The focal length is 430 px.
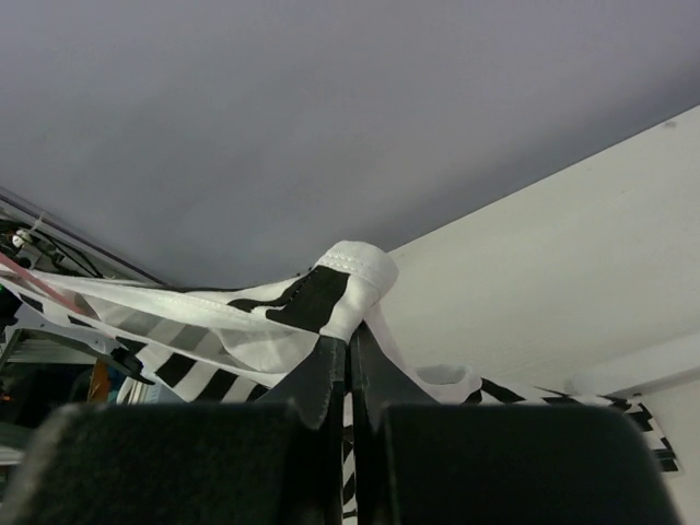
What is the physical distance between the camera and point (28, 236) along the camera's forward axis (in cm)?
65.0

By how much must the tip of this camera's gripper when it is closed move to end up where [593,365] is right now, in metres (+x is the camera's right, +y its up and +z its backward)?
(0.250, -0.083, -0.291)

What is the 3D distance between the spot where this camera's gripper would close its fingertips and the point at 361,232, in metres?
0.601

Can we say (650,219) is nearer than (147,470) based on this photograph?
No

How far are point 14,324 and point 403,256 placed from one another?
1.740 feet

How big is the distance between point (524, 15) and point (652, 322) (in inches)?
14.02

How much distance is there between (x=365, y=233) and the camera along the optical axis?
2.453ft

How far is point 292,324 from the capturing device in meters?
0.143

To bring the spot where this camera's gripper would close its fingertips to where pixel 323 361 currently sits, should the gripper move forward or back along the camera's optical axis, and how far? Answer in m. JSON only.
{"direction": "back", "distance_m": 0.050}

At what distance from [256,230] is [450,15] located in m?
0.436

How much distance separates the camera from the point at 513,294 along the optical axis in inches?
21.10

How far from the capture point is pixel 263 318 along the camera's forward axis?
15.3 cm

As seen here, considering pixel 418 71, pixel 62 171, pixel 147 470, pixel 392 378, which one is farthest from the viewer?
pixel 62 171

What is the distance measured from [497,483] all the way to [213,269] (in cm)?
82.6

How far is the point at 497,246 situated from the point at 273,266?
41.5cm

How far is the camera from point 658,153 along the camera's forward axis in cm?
51.4

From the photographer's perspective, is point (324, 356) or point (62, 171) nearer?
point (324, 356)

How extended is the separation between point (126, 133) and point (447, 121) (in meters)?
0.433

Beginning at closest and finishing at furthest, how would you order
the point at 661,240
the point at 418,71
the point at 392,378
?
the point at 392,378
the point at 661,240
the point at 418,71

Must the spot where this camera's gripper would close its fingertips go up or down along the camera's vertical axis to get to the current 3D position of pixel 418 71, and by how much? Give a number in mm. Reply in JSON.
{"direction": "up", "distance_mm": 258}

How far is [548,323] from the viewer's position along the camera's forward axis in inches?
19.34

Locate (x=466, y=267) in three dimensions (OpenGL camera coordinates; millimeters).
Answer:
(157, 0, -600)

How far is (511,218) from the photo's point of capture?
597mm

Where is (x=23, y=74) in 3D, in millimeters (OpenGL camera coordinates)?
(-391, 227, -500)

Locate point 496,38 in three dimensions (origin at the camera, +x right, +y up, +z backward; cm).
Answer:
(16.4, 26.4, -49.0)

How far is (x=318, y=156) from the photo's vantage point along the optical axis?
61.5 cm

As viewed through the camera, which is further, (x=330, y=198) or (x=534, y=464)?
(x=330, y=198)
